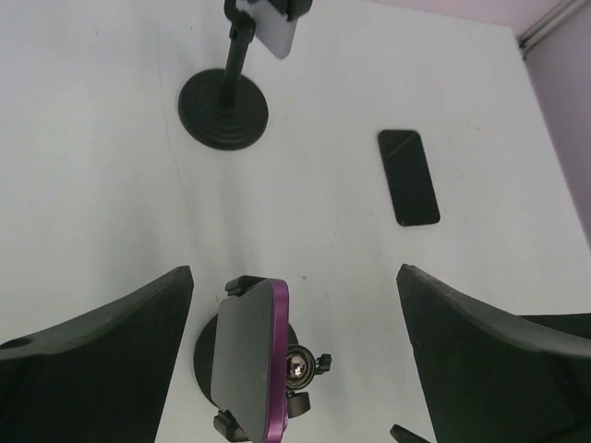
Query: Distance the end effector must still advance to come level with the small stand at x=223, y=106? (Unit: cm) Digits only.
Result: 31.8
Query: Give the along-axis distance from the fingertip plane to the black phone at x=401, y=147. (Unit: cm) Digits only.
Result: 34.7
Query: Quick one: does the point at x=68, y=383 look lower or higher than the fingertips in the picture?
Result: lower
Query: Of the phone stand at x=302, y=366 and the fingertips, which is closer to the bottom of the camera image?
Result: the phone stand at x=302, y=366
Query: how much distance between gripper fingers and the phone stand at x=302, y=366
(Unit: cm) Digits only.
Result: 10.9
